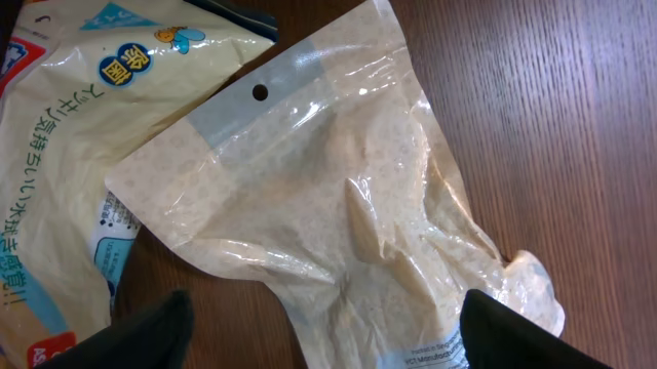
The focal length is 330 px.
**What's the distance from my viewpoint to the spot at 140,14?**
Approximately 15.0 cm

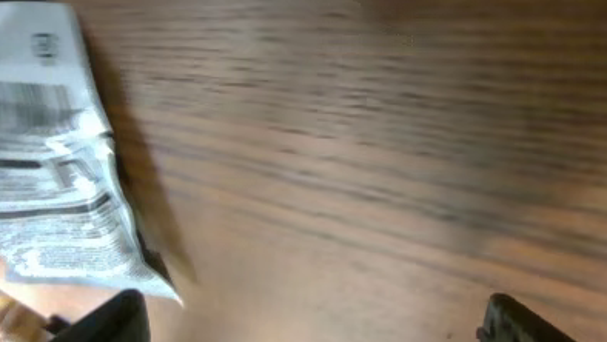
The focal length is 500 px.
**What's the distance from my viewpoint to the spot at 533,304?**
Approximately 10.9 cm

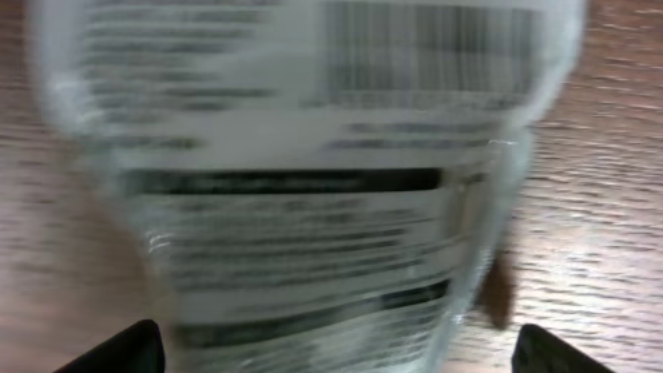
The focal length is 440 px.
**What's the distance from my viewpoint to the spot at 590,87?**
Approximately 7.9 cm

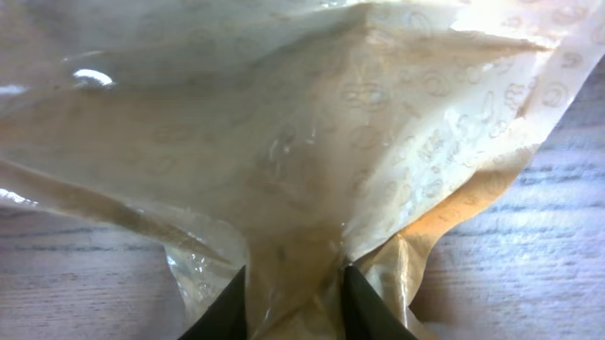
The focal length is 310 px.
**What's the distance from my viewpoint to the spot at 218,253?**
Approximately 11.3 cm

